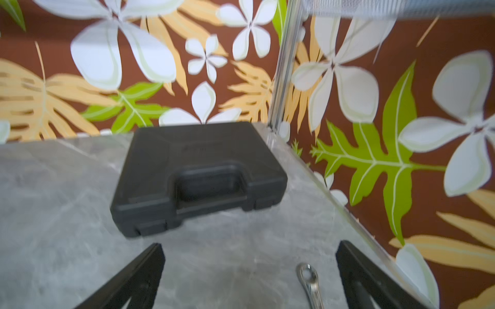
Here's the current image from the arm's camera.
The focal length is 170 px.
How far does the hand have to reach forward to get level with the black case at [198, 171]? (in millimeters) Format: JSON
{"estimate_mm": 150}

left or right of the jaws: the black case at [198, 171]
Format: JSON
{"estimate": "left"}

